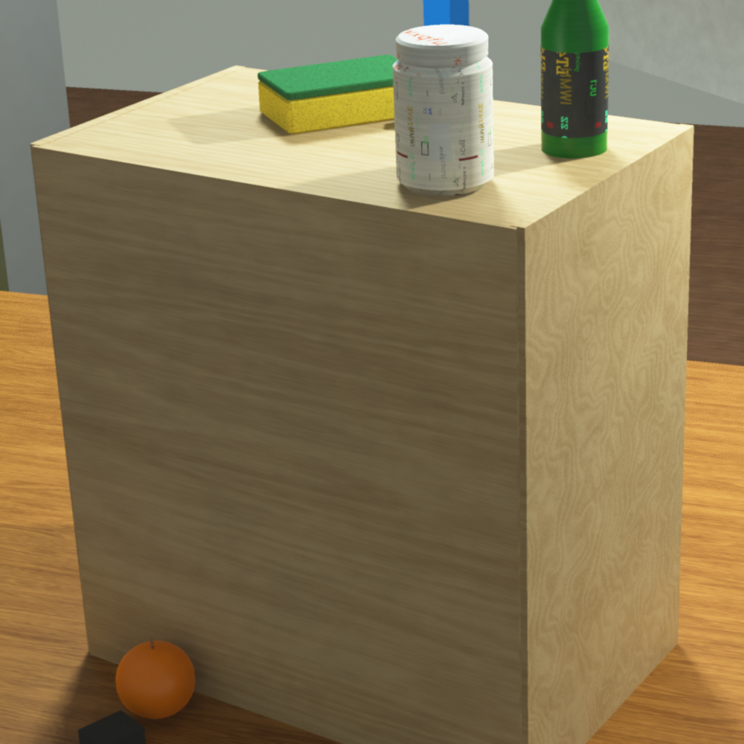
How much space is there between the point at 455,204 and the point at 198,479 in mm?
332

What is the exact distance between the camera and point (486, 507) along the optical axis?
4.222 ft

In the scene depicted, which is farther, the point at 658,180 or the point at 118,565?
the point at 118,565

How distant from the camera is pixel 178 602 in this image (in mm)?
1498

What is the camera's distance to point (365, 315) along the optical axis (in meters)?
1.29

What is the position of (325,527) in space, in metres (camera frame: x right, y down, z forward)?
(-0.034, 0.115, 1.378)

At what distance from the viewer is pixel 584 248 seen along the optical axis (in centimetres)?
127.1

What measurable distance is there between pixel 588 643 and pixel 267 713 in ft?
0.88

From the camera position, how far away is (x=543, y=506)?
4.245 ft

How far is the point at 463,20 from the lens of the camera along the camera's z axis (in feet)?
15.42

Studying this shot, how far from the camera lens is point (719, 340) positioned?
4296 mm

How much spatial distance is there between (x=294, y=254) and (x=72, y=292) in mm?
224

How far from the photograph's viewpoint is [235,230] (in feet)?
4.34

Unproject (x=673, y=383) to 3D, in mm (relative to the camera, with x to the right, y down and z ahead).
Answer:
(233, 9, 1449)

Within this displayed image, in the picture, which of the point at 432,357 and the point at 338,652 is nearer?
the point at 432,357

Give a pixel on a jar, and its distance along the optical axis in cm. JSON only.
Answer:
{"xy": [443, 110], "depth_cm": 123.0}

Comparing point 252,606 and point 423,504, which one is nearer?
point 423,504

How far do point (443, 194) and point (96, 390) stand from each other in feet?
1.18
